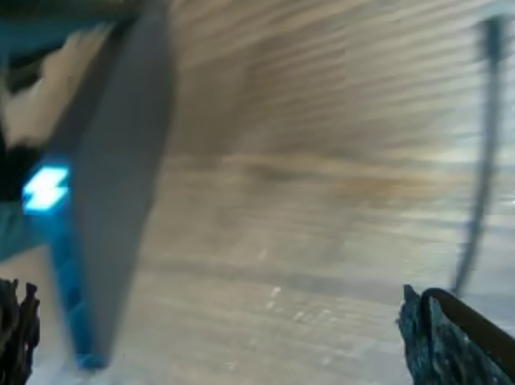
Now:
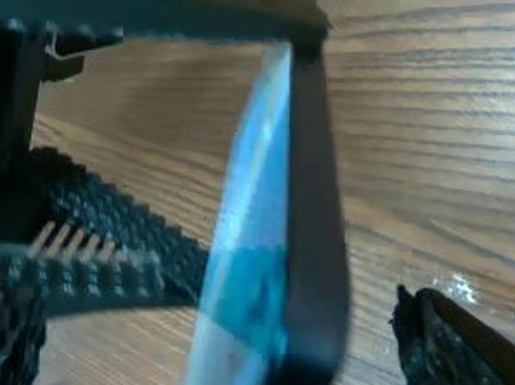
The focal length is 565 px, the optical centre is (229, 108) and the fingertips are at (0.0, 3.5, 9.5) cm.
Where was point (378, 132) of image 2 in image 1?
[304, 95]
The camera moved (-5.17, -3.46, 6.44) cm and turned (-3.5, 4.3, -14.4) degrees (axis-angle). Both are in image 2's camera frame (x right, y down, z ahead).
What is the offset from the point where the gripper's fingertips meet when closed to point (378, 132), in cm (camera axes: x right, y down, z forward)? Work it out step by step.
Same point in image 1: (304, 95)
Lens distortion: small
Corrected for the turn = (304, 95) rotated by (3.5, -4.3, 14.4) degrees = (267, 75)
Disparity in x = 267 - 378 = -111 px
Pixels from centre = 267 - 229 = 38 px
Depth = (focal length × move right - pixels from centre × move ahead) / disparity = (565 × (-5.17) - 38 × 6.44) / (-111) = (-2921.05 - 244.72) / (-111) = -3165.77 / (-111) = 28.5 cm
Right of the camera = (x - centre x) × depth / focal length = (378 - 229) × 28.5 / 565 = 7.5 cm
Down from the camera = (y - centre y) × depth / focal length = (132 - 108) × 28.5 / 565 = 1.2 cm
From the fingertips = (right, down, depth) - fingertips = (7.5, 1.2, 28.5) - (0.0, 3.5, 9.5) = (7.5, -2.3, 19.0) cm
Would closing now pinch that exact spot? no
